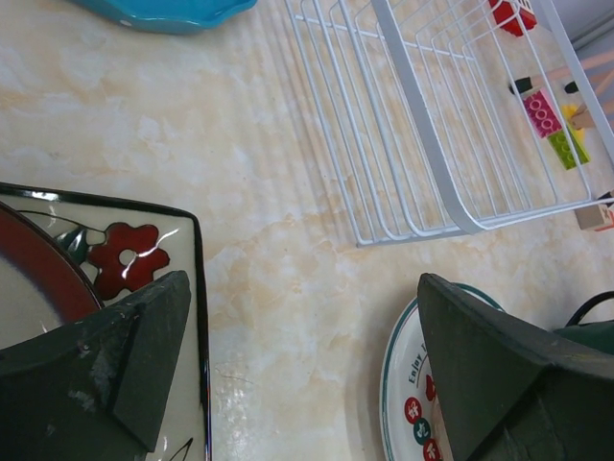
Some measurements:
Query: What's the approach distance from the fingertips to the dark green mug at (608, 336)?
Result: 8.7 cm along the approach axis.
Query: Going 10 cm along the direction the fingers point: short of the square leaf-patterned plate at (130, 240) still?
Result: No
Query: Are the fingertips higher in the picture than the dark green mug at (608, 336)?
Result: Yes.
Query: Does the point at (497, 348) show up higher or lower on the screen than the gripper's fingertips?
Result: The point at (497, 348) is lower in the picture.
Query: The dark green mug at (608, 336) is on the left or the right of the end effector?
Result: I'd say right.
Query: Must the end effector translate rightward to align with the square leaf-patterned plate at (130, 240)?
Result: No
